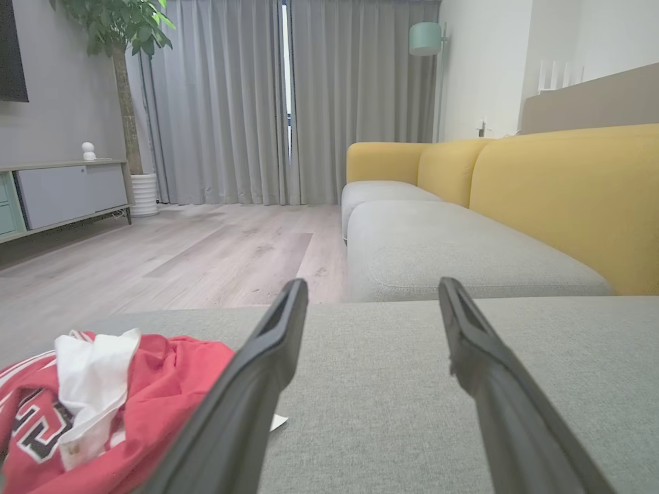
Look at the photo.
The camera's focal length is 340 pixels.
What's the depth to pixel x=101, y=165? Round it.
98 in

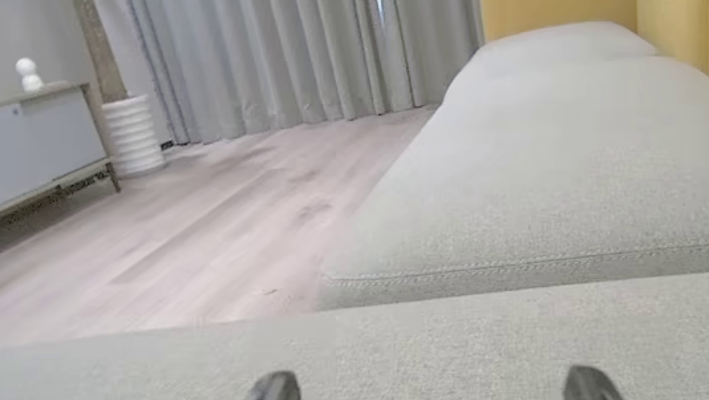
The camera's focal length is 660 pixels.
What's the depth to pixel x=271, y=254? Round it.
72 in

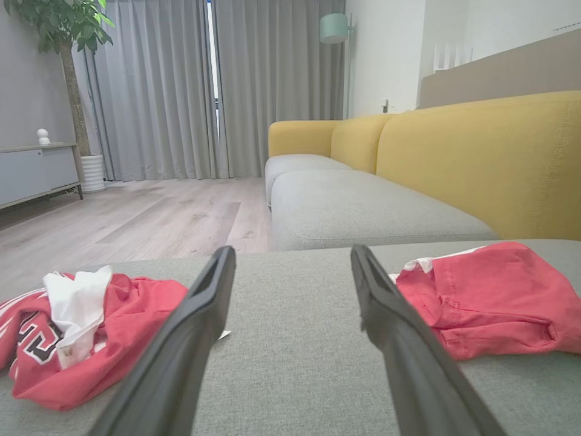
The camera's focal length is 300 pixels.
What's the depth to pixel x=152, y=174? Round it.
144 in

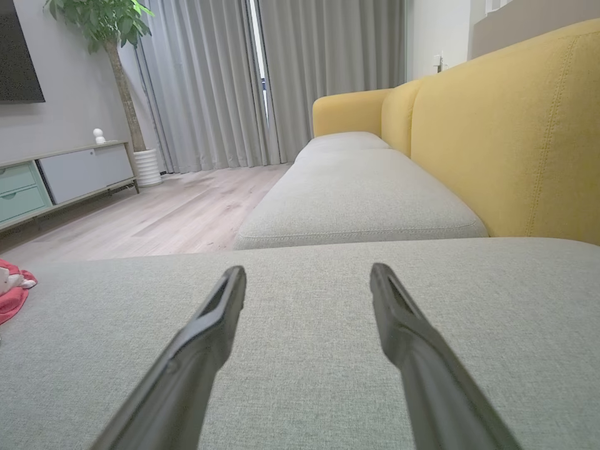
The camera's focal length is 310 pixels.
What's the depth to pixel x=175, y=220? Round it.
80 in

